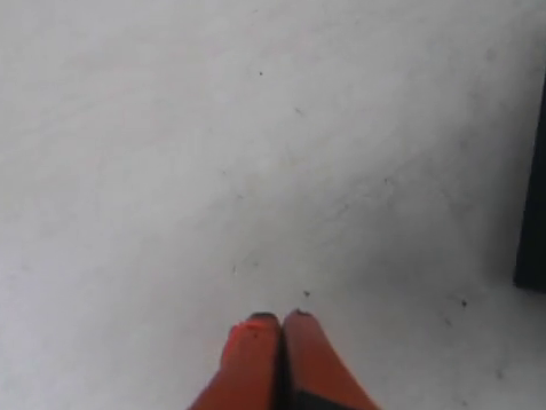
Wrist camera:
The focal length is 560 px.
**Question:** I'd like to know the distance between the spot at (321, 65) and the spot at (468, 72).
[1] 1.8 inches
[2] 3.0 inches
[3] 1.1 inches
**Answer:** [1] 1.8 inches

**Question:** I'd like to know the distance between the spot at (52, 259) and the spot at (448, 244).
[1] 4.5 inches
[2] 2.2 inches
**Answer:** [1] 4.5 inches

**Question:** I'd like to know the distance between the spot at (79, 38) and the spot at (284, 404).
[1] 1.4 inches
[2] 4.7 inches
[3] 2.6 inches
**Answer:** [2] 4.7 inches

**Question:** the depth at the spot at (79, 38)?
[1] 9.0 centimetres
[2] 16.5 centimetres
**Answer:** [2] 16.5 centimetres

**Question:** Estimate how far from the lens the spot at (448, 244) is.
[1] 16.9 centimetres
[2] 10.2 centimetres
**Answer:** [1] 16.9 centimetres

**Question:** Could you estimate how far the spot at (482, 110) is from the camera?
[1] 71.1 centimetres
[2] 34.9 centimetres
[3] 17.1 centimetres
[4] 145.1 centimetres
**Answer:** [3] 17.1 centimetres

